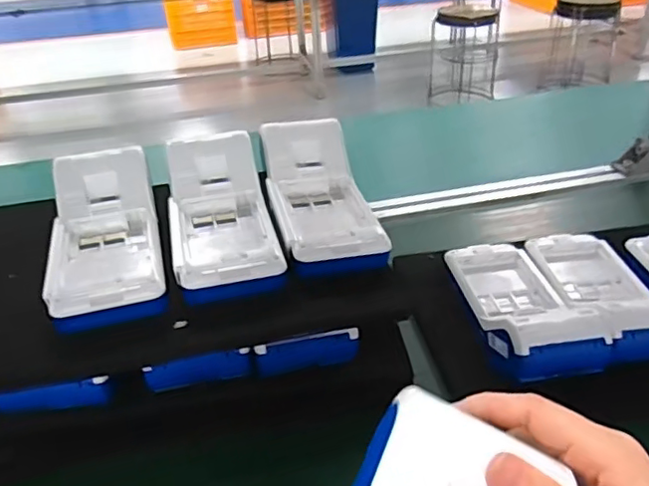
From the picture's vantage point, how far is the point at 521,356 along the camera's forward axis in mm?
455

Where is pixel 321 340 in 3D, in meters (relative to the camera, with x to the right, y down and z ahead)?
(-0.003, 0.071, 0.431)

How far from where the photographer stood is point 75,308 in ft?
1.30

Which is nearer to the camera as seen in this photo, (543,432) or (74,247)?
(543,432)

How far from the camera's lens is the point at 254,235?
47.3 centimetres

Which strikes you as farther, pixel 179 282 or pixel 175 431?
pixel 175 431

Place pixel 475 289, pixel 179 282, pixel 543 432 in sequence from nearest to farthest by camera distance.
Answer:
pixel 543 432
pixel 179 282
pixel 475 289

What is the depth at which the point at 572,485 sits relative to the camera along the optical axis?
0.23 metres

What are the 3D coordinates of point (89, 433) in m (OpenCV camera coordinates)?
(-0.183, 0.148, 0.458)

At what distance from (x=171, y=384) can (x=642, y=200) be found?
690mm

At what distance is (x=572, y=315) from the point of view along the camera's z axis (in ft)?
1.54

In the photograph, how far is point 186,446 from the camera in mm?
478

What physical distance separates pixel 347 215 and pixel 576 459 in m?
0.30

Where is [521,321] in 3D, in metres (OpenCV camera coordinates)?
(0.154, 0.061, 0.461)

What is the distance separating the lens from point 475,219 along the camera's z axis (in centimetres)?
82.8

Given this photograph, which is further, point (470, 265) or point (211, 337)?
point (470, 265)

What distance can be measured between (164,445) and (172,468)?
0.02 meters

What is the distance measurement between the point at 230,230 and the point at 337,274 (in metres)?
0.10

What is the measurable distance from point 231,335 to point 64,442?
0.545 feet

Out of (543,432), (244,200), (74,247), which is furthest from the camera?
(244,200)

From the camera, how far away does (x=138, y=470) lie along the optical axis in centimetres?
47.7

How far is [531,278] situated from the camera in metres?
0.58

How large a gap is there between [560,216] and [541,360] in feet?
1.42
